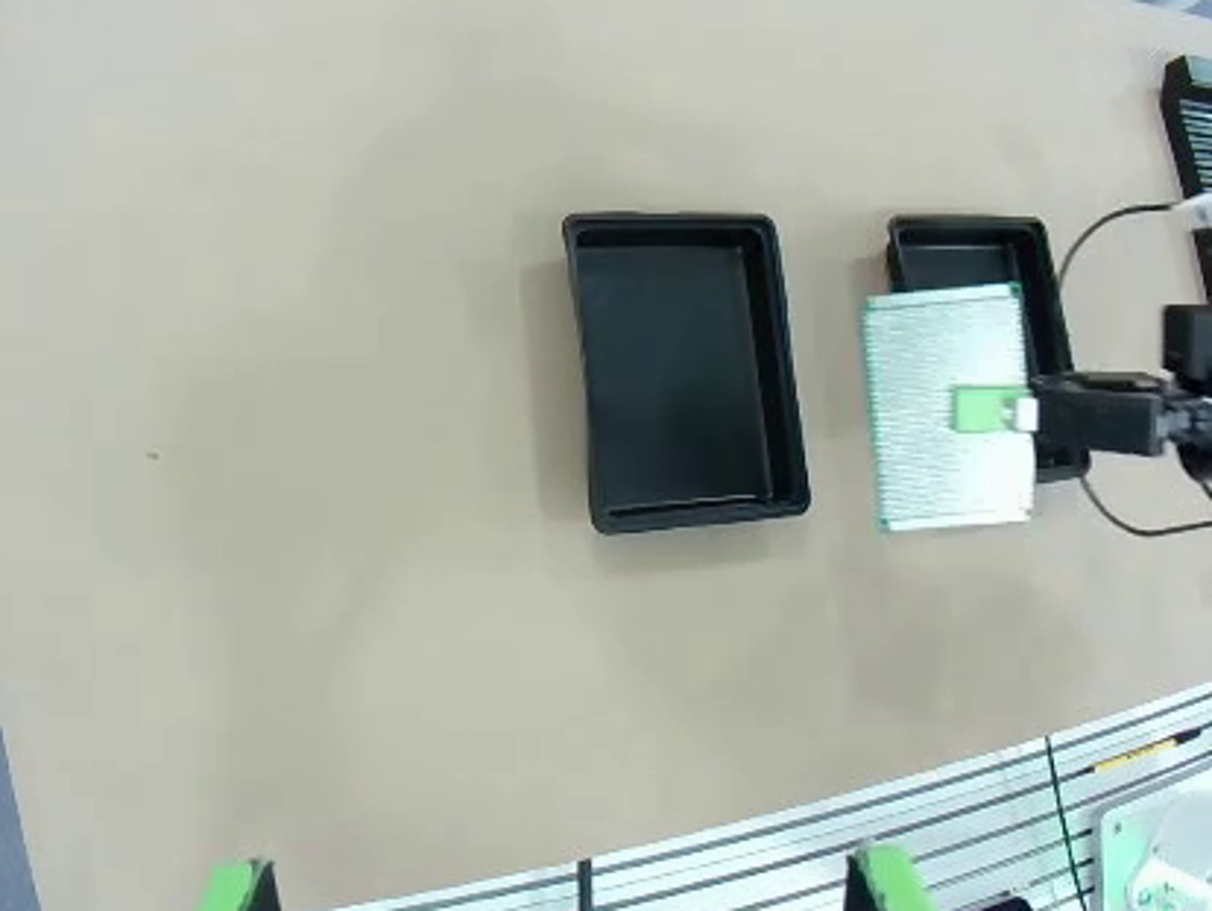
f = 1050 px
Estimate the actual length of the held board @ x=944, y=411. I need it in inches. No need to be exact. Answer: 5
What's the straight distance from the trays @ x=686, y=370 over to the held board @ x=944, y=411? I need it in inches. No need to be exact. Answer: 7
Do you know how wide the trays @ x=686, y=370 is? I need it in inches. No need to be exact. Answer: 5
